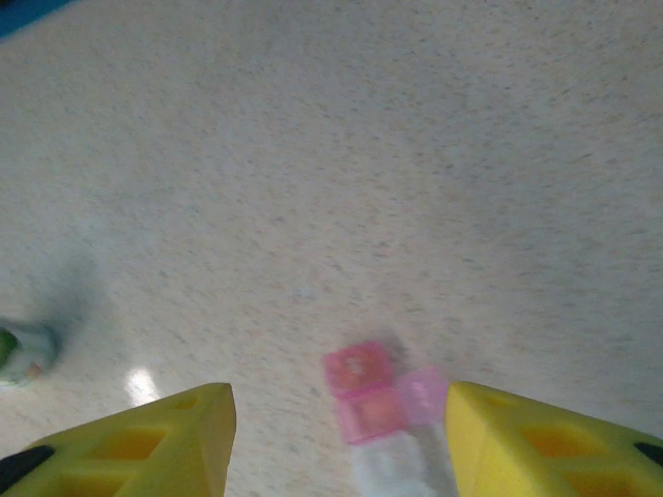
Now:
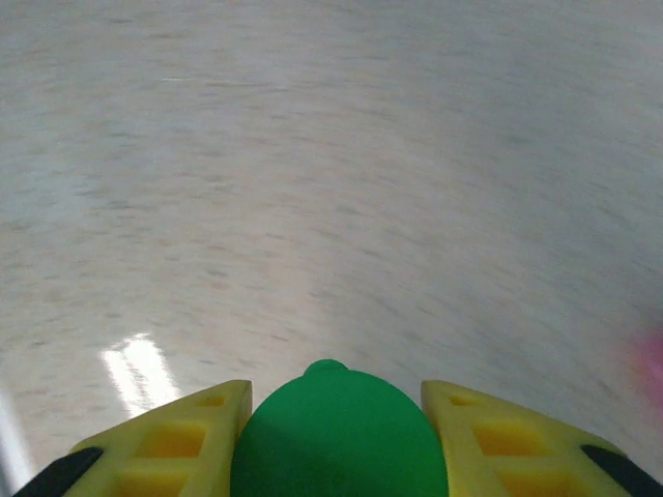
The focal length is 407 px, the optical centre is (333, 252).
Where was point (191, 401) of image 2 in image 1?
on the gripper
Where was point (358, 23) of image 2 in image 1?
[189, 148]
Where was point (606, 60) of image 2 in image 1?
[349, 157]
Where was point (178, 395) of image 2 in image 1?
[46, 398]
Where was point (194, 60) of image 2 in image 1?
[87, 182]
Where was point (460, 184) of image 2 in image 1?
[237, 252]
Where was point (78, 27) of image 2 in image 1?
[24, 167]
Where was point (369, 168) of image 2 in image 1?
[181, 245]
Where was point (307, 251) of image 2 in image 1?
[135, 302]
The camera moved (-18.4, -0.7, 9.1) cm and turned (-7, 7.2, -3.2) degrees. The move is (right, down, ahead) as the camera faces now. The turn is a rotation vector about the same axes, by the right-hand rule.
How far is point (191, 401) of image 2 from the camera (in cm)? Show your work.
In image 1: it moves with the camera, so can't triangulate
Depth ~ 7.9 cm
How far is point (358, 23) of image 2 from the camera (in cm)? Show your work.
In image 1: (189, 148)
Lens distortion: small
Corrected for the turn = (189, 148) rotated by (7, -7.2, 3.2) degrees = (129, 75)
Disparity in x = 129 - 358 = -229 px
Pixels from centre = 129 - 333 = -204 px
Depth = (focal length * move right - pixels from centre * move ahead) / disparity = (407 * (-18.4) - (-204) * 9.1) / (-229) = (-7488.8 - (-1856.4)) / (-229) = -5632.4 / (-229) = 24.6 cm
